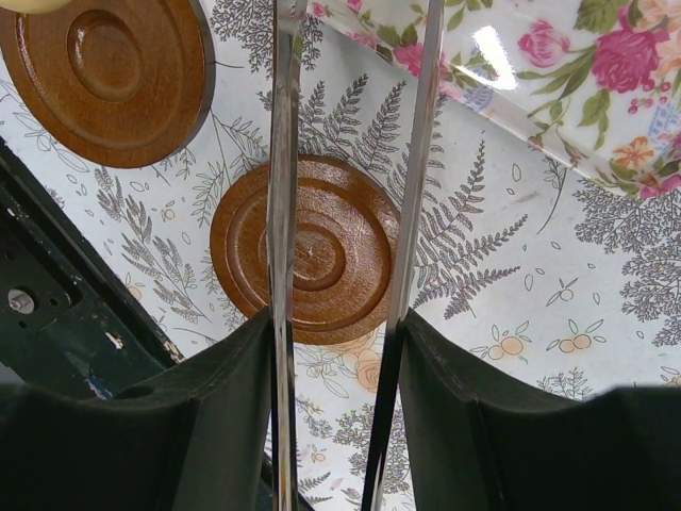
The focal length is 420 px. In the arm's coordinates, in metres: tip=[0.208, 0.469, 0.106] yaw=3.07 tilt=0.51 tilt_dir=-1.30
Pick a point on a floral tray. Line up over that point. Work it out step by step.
Floral tray: at (578, 77)
Going straight down, the gripper lands at: (365, 242)
Offset right in the picture ≈ 0.089 m
Offset up in the picture ≈ 0.080 m
Picture right, in the arm's axes = (cos(yaw), sin(yaw)) = (cos(3.07), sin(3.07)) = (-0.997, 0.072)
Picture up, in the arm's axes = (-sin(yaw), cos(yaw)) = (-0.072, -0.997)
Move = offset right × picture right + offset up × picture up = 0.089 × (-0.997, 0.072) + 0.080 × (-0.072, -0.997) = (-0.094, -0.073) m
Goal = tip + move = (0.208, 0.469) + (-0.094, -0.073) = (0.114, 0.396) m
Length of the move = √((-0.094)² + (-0.073)²) = 0.119 m
Lined up before the move (within 0.02 m)? 0.119 ≥ 0.02, so no
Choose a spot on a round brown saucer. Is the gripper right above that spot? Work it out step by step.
Round brown saucer: at (348, 224)
Going straight down, the gripper lands at: (365, 242)
Offset right in the picture ≈ -0.009 m
Offset up in the picture ≈ 0.010 m
Picture right, in the arm's axes = (cos(yaw), sin(yaw)) = (cos(3.07), sin(3.07)) = (-0.997, 0.072)
Picture up, in the arm's axes = (-sin(yaw), cos(yaw)) = (-0.072, -0.997)
Move = offset right × picture right + offset up × picture up = -0.009 × (-0.997, 0.072) + 0.010 × (-0.072, -0.997) = (0.008, -0.011) m
Goal = tip + move = (0.208, 0.469) + (0.008, -0.011) = (0.216, 0.458) m
Length of the move = √(0.008² + (-0.011)²) = 0.014 m
Lined up (within 0.02 m)? 0.014 < 0.02, so yes
